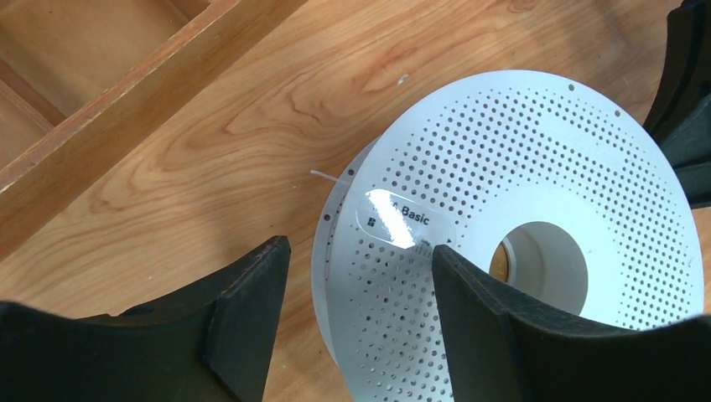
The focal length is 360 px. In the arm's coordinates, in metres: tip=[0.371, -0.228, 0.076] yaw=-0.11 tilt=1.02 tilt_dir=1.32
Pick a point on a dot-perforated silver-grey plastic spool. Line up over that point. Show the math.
Dot-perforated silver-grey plastic spool: pixel (514, 162)
Going straight down, the gripper lands at: (360, 249)
Error right in the picture: about 0.073 m
Error up in the picture: about 0.042 m
Picture right, in the arm's axes = (cos(yaw), sin(yaw)) = (cos(-0.11), sin(-0.11)) = (0.994, -0.110)
Picture up, in the arm's axes = (-sin(yaw), cos(yaw)) = (0.110, 0.994)
Move = error right * picture right + error up * picture up = 0.073 * (0.994, -0.110) + 0.042 * (0.110, 0.994) = (0.077, 0.034) m
New position = tip + move = (0.371, -0.228) + (0.077, 0.034) = (0.448, -0.194) m
Distance to move = sqrt(0.077^2 + 0.034^2) = 0.084 m
Already lined up (within 0.02 m)? 0.084 >= 0.02, so no
